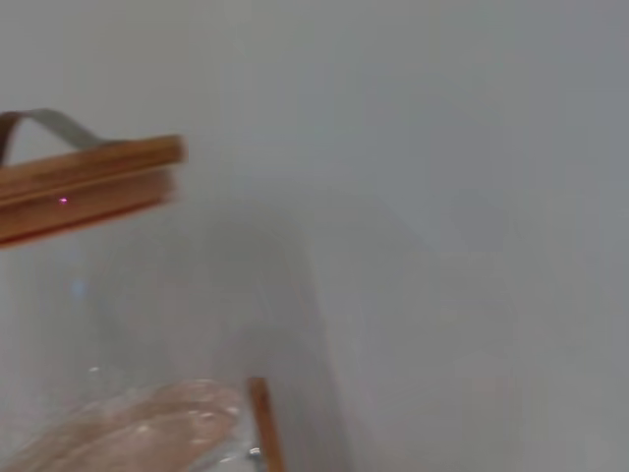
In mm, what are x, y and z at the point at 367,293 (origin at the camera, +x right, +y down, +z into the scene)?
(31, 38, 404)

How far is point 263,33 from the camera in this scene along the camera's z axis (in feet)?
1.29

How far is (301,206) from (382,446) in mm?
180

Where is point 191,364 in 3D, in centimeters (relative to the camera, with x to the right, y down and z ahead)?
(-10.1, 9.8, 46.5)

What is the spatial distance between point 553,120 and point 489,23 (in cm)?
6.8

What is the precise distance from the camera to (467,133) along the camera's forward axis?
36.6 centimetres

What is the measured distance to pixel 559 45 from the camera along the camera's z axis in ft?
1.12

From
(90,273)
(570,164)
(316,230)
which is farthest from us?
(90,273)

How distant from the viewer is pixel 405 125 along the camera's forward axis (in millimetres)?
376

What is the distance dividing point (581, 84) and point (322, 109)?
0.15m

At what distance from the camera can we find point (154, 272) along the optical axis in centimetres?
45.6

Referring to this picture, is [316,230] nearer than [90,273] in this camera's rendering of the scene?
Yes

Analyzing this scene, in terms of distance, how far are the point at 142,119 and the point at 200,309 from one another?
14.6 centimetres

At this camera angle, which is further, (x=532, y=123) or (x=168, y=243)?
(x=168, y=243)

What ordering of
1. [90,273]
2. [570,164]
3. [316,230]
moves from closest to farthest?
1. [570,164]
2. [316,230]
3. [90,273]

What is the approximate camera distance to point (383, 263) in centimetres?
39.6

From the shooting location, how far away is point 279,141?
40.4cm

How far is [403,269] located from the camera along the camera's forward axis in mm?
393

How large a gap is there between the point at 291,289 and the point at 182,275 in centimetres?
8.8

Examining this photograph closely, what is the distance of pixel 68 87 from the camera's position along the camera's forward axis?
45.0 cm

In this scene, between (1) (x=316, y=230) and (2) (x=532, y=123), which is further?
(1) (x=316, y=230)

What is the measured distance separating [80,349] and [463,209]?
1.114ft

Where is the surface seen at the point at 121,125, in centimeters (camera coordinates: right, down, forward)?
(-14.7, -8.3, 44.1)
